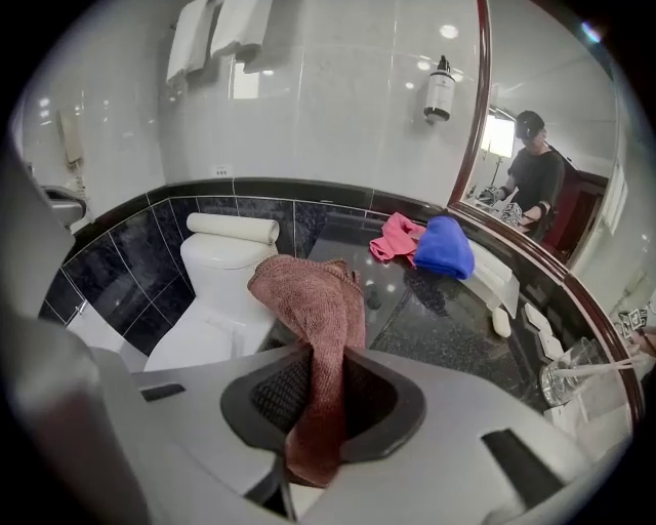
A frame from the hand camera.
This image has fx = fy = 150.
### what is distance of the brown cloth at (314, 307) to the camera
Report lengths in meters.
0.095 meters

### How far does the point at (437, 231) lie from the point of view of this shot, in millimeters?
271 millimeters

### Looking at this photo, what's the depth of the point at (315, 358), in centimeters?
8.7 centimeters

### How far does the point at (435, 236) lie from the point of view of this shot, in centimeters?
26.2 centimeters

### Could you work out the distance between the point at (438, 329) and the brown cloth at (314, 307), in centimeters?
18.5 centimeters

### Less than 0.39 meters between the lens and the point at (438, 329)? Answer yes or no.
yes

